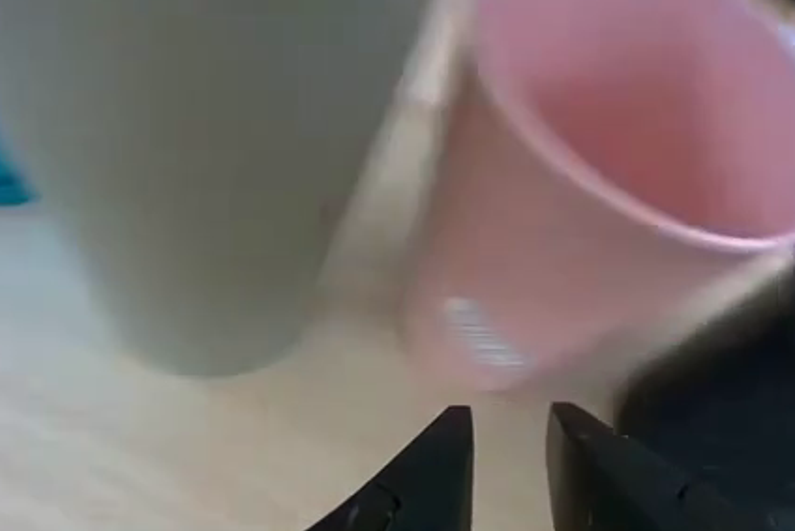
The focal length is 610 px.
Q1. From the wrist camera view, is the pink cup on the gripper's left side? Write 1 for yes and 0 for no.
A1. 0

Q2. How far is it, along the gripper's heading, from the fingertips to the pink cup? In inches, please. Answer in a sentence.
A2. Depth-wise, along the approach, the pink cup lies in front of the fingers by 3 inches.

